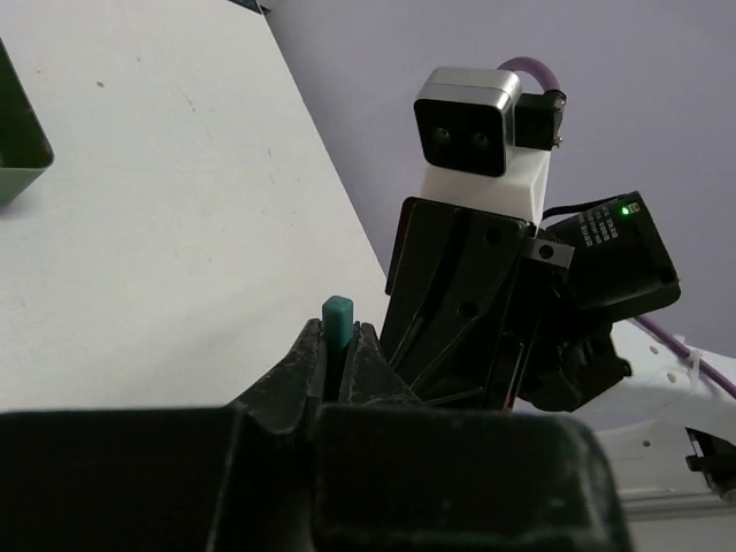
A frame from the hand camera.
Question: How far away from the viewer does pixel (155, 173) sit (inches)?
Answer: approximately 17.8 in

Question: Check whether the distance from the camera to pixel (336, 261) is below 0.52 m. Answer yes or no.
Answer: no

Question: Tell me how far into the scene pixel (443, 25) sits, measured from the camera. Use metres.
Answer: approximately 0.700 m

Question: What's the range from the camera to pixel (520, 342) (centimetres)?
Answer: approximately 20.1 cm

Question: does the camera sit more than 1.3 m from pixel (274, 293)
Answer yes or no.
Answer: no

